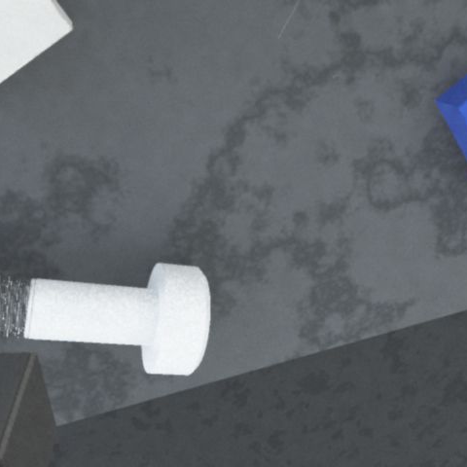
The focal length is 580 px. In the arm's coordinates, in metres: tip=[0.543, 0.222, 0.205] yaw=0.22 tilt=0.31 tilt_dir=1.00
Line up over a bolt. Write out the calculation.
Bolt: at (33, 307)
Going straight down, the gripper lands at: (168, 175)
Error right in the image ~ -0.048 m
Error up in the image ~ -0.031 m
Image right, in the arm's axes = (cos(yaw), sin(yaw)) = (cos(0.22), sin(0.22)) = (0.976, 0.218)
Image up, in the arm's axes = (-sin(yaw), cos(yaw)) = (-0.218, 0.976)
Move = error right * image right + error up * image up = -0.048 * (0.976, 0.218) + (-0.031) * (-0.218, 0.976) = (-0.040, -0.041) m
New position = tip + move = (0.543, 0.222) + (-0.040, -0.041) = (0.503, 0.181) m
Distance to move = sqrt((-0.040)**2 + (-0.041)**2) = 0.057 m
Lined up before the move (within 0.02 m)? 0.057 >= 0.02, so no
